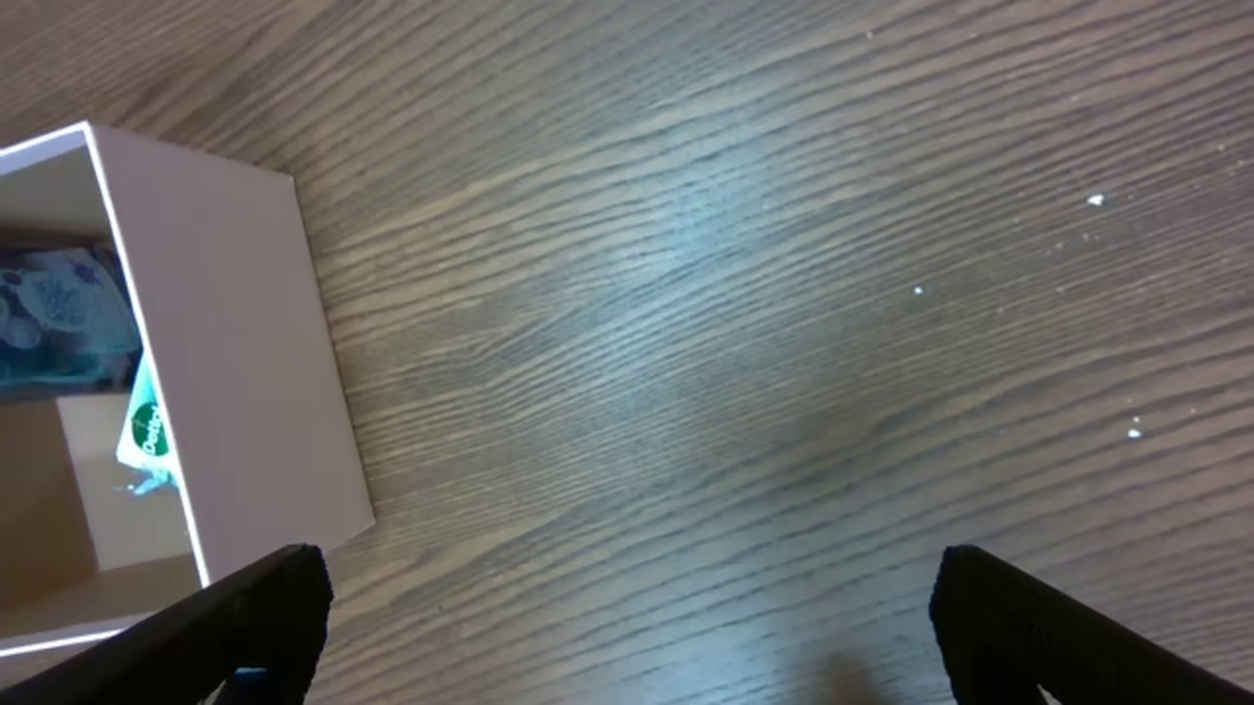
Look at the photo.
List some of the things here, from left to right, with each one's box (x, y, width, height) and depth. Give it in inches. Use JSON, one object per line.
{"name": "white box", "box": [0, 123, 374, 533], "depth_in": 10.4}
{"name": "blue plastic package", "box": [0, 247, 141, 154], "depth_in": 11.7}
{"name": "white green packet", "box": [116, 352, 60, 143], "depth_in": 12.5}

